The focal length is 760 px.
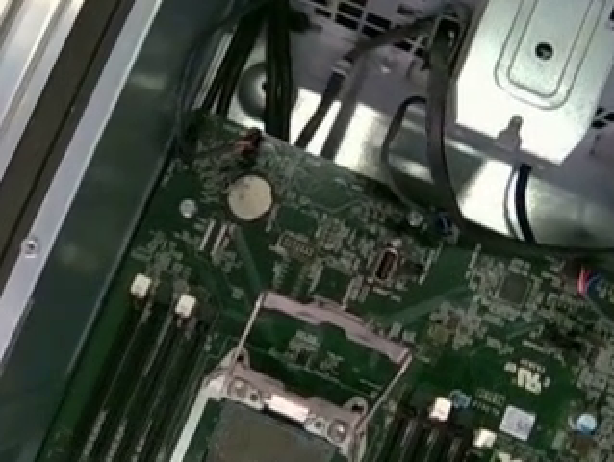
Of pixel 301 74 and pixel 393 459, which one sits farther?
pixel 301 74

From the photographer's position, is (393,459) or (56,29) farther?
(56,29)

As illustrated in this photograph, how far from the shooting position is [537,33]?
0.272m

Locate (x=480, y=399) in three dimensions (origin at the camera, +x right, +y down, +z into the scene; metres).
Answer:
(0.075, 0.073, 0.337)

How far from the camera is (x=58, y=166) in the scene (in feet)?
0.609

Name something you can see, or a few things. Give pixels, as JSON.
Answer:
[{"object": "cpu cover", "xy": [332, 324]}]

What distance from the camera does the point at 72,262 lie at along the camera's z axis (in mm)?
252

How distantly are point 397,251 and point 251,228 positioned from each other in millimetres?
64

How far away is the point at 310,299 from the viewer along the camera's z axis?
0.336 meters

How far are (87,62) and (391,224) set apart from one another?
0.185 meters

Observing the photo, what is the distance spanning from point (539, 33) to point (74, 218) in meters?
0.173

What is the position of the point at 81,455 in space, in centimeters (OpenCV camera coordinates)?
(-9.7, 9.7, 31.8)

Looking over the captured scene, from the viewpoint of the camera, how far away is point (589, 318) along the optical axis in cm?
34.5

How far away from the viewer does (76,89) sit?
0.616 ft

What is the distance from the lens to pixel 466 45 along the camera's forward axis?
0.275 meters

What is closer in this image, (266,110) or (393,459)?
(393,459)

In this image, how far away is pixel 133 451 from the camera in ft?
1.049

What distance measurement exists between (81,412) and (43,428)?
17mm
